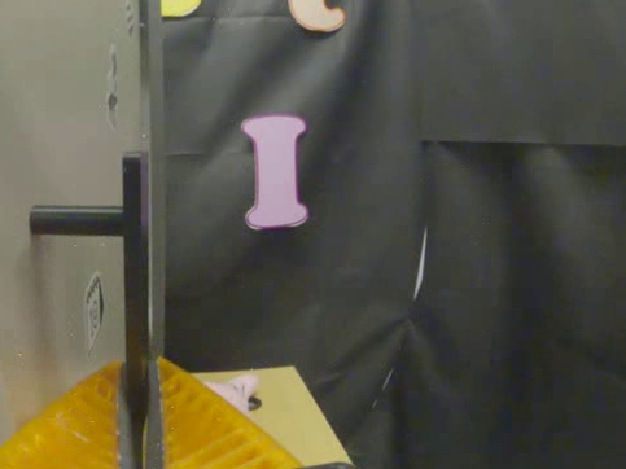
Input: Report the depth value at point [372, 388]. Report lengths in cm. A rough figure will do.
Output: 128 cm.
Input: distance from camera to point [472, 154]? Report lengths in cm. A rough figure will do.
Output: 100 cm.
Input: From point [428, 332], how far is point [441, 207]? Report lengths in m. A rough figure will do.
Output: 0.39 m.
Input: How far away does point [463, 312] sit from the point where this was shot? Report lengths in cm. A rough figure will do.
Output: 106 cm.
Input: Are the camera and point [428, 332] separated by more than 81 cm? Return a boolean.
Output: True
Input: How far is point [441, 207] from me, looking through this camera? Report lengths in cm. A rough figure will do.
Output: 112 cm.
